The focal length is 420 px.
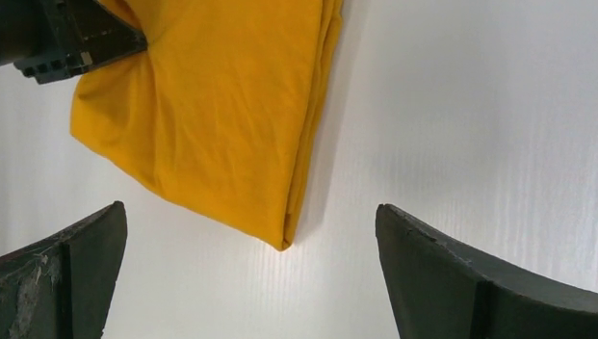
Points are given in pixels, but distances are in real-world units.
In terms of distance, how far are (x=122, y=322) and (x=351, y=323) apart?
0.826 feet

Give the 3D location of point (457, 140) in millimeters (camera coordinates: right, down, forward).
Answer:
(93, -18, 252)

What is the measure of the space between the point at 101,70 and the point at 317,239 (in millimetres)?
234

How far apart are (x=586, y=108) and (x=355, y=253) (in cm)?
15.4

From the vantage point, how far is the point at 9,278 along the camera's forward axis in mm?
77

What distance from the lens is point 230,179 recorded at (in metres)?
0.301

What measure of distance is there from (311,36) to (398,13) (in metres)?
0.056

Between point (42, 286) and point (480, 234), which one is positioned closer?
point (42, 286)

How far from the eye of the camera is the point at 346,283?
0.961ft

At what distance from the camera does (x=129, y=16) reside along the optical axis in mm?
347

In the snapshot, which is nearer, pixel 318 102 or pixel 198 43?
pixel 318 102

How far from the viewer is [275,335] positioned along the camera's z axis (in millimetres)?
324

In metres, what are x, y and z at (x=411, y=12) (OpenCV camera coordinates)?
(0.069, -0.097, 0.259)

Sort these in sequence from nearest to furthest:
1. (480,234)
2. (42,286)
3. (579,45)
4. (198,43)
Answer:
(42,286), (579,45), (480,234), (198,43)

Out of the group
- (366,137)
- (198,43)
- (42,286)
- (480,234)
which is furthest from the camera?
(198,43)

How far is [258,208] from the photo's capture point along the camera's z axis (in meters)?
0.295

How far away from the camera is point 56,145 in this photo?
45.3 centimetres

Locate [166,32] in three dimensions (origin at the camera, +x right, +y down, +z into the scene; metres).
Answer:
(-0.109, -0.112, 0.328)

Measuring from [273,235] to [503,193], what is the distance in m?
0.146

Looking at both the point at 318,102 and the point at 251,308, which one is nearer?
the point at 318,102

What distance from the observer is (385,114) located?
0.271 meters

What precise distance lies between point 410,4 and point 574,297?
0.221m

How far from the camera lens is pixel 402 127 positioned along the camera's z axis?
0.876ft
